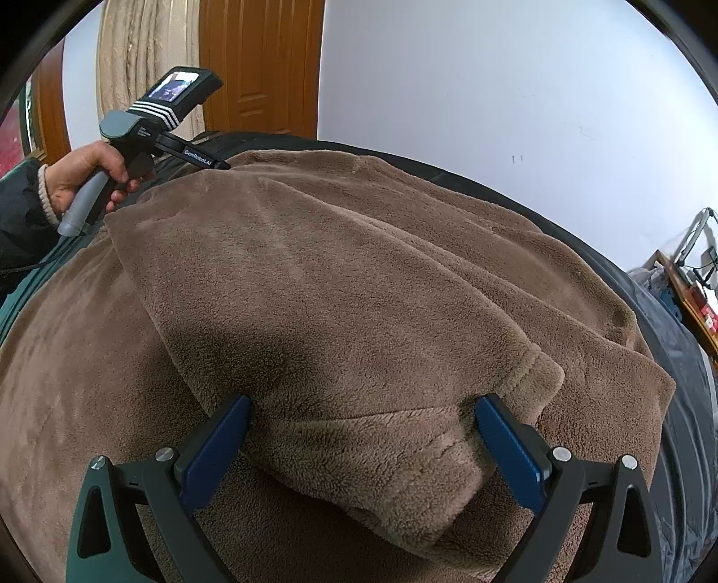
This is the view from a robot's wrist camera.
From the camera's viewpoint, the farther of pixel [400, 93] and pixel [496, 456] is pixel [400, 93].
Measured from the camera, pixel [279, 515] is 86 millimetres away.
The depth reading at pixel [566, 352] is 131 millimetres.
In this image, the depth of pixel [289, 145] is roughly 372 millimetres.
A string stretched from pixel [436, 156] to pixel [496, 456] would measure 1447 millimetres.
